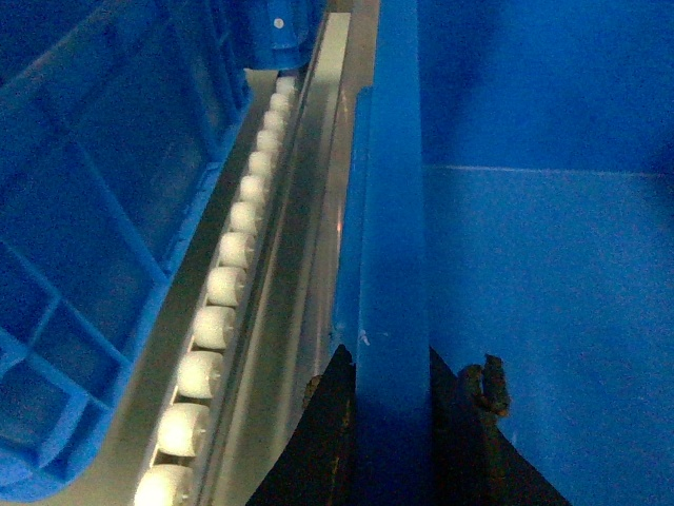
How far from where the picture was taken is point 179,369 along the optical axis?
0.292 metres

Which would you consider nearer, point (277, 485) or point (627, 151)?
point (277, 485)

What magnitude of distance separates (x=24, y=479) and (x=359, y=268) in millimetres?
226

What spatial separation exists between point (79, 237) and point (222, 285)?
122 mm

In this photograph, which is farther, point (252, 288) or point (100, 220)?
point (252, 288)

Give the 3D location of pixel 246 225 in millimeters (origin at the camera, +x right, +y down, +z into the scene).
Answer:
(-92, -34, 386)

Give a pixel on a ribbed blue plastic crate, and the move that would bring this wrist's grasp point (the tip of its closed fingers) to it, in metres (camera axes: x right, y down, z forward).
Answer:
(96, 221), offset (-0.153, -0.046, 0.143)

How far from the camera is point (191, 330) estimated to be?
315 mm

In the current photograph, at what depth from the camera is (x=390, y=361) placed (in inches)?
3.18

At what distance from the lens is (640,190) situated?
0.311 m

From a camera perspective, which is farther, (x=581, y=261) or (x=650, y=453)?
(x=581, y=261)

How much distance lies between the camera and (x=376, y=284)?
0.091 m

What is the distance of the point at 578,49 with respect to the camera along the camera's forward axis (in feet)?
0.818

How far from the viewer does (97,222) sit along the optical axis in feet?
0.801

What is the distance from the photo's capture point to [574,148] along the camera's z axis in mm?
301

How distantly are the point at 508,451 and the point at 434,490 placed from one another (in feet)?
0.045

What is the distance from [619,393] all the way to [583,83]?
187mm

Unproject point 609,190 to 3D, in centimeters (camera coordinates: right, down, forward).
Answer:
(18.9, -5.3, 31.0)
